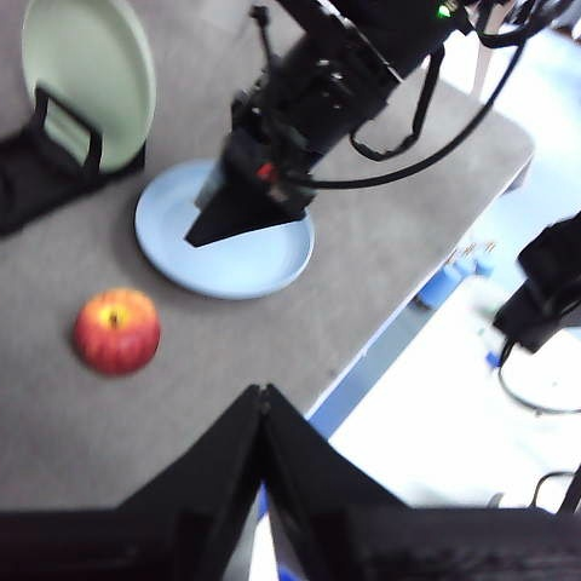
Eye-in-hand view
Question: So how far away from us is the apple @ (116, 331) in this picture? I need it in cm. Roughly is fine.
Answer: 49 centimetres

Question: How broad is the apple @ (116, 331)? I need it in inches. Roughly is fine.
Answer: 3 inches

